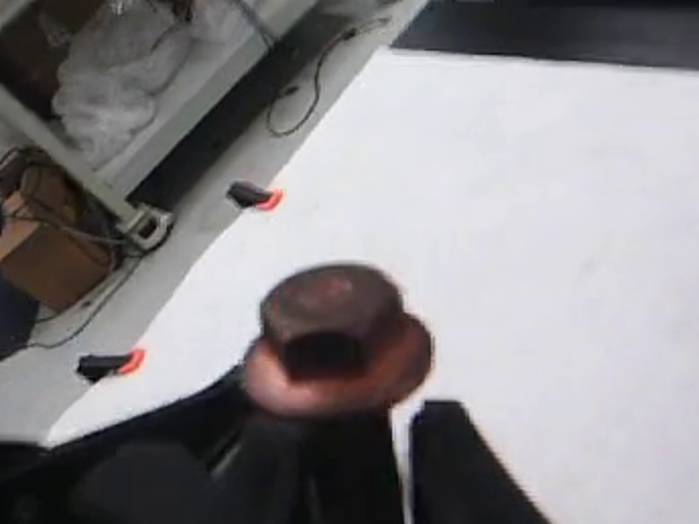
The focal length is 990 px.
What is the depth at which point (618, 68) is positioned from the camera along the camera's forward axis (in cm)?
59.2

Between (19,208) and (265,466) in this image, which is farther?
(19,208)

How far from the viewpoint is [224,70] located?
213.1cm

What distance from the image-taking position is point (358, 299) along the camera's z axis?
9.7 centimetres

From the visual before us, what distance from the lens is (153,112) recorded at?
7.111 ft

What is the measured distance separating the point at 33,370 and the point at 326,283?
2.16 meters

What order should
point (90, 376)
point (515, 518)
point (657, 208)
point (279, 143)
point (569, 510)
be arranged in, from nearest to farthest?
1. point (515, 518)
2. point (569, 510)
3. point (657, 208)
4. point (90, 376)
5. point (279, 143)

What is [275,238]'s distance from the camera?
27.30 inches

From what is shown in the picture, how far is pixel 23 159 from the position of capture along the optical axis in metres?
2.17

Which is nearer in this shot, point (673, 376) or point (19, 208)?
point (673, 376)

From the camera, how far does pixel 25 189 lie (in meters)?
2.11

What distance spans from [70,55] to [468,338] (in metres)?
1.95

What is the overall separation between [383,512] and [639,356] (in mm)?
372

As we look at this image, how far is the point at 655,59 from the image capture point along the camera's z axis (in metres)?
0.58

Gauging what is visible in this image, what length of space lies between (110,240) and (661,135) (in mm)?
1776

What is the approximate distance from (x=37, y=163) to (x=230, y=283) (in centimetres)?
161.4

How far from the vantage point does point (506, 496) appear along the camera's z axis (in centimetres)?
9.5

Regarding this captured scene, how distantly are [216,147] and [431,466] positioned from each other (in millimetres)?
2176

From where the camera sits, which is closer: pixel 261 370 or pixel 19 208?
pixel 261 370

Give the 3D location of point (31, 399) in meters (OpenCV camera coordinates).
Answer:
(-0.651, 0.279, 2.074)

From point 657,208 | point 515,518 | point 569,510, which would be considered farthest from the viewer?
point 657,208

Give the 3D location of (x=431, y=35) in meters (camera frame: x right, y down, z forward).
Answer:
(0.063, -0.172, 0.745)

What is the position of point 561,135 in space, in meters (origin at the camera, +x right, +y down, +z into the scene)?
(0.126, -0.075, 0.583)
